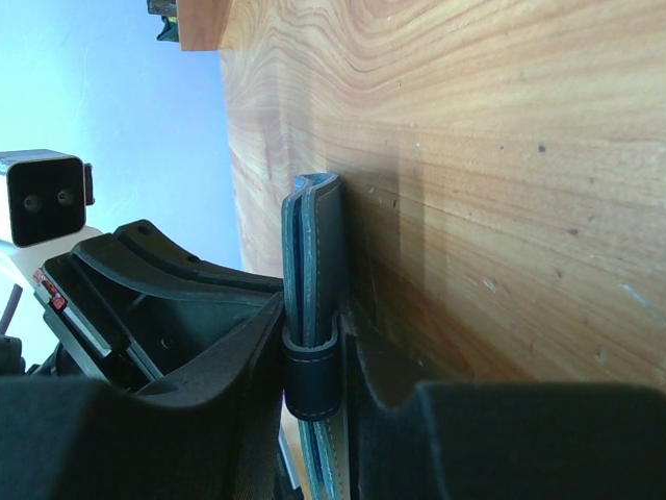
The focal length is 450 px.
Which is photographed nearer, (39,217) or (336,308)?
(336,308)

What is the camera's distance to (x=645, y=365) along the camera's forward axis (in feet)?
0.20

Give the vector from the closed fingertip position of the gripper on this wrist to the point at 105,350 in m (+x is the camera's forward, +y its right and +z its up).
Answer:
(0.049, -0.095, -0.026)

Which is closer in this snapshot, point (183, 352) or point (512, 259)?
point (512, 259)

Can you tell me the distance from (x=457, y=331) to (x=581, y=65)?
0.209ft

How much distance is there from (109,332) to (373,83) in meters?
0.16

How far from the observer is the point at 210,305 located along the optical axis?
0.20 metres

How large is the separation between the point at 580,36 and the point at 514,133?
0.02 meters

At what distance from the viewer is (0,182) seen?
203 mm

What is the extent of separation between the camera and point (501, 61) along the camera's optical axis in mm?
80

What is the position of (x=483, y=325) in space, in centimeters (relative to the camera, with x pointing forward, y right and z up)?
(9.6, 3.2, -1.6)

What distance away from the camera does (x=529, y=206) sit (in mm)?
78

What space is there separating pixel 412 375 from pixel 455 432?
2.02 inches

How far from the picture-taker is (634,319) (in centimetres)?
6.1

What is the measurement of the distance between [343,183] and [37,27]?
57.2cm

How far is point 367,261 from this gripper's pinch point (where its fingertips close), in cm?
2.6

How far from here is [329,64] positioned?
0.17 metres

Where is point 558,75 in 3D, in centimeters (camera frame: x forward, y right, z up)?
(6.8, 3.5, 2.7)

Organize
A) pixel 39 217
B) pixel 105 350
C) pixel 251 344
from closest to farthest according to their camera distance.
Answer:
pixel 251 344 < pixel 105 350 < pixel 39 217

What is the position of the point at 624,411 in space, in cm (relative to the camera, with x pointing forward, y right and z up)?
(3.2, 2.1, -1.2)

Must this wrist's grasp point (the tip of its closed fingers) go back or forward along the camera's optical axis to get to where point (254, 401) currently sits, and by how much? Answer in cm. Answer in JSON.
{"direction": "back", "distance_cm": 6.3}

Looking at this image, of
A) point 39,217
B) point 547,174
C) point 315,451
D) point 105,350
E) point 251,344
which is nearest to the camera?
point 547,174

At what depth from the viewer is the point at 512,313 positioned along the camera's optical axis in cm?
8.6

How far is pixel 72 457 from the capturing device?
0.03m

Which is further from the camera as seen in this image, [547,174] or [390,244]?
[390,244]

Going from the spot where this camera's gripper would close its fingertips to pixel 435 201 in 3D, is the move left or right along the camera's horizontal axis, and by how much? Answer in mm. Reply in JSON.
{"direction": "right", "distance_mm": 31}

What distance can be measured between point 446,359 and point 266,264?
1.026ft
